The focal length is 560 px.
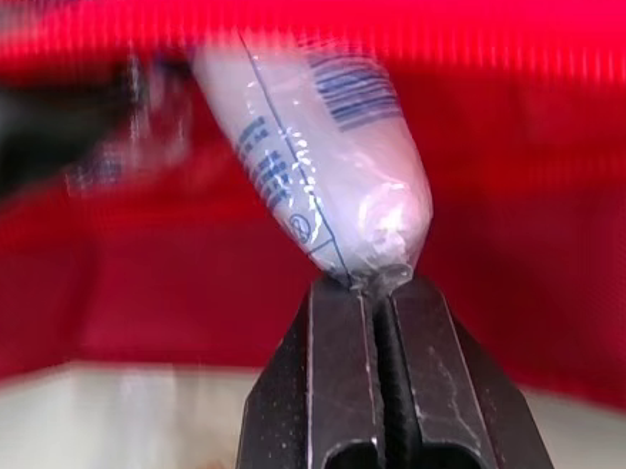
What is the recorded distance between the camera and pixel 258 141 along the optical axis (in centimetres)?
8.5

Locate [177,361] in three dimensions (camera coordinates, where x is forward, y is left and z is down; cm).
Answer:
(13.4, 3.4, 3.1)

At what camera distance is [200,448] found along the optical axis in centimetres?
12.2

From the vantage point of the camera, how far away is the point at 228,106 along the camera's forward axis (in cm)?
8.6

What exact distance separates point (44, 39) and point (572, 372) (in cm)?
9.4

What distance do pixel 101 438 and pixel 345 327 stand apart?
0.305 ft

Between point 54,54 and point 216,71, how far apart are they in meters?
0.025

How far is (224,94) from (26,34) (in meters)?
0.029

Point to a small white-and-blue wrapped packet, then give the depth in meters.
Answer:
(313, 137), 0.083 meters

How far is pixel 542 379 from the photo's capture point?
0.314 ft

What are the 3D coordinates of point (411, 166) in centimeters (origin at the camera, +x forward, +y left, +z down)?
(8.5, -1.5, -1.0)

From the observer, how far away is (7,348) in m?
0.150

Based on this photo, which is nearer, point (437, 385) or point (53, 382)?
point (437, 385)

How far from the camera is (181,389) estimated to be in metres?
0.128

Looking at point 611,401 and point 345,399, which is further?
point 611,401

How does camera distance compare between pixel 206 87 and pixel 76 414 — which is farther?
pixel 76 414

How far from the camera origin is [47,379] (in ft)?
0.471

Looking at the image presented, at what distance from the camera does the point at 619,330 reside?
0.088 metres
